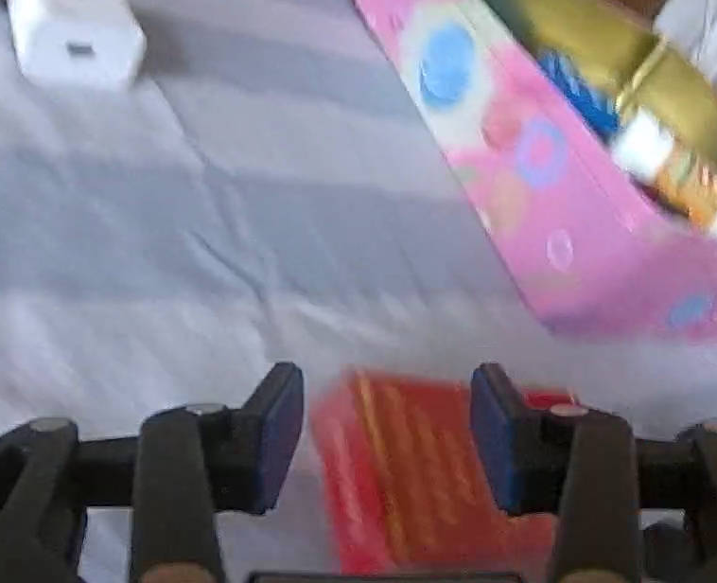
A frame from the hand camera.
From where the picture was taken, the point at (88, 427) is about 16.2 centimeters away.
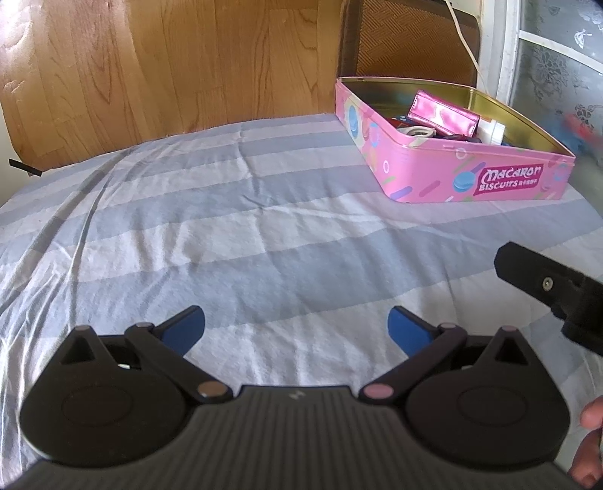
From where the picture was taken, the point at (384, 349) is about 16.0 centimeters away.
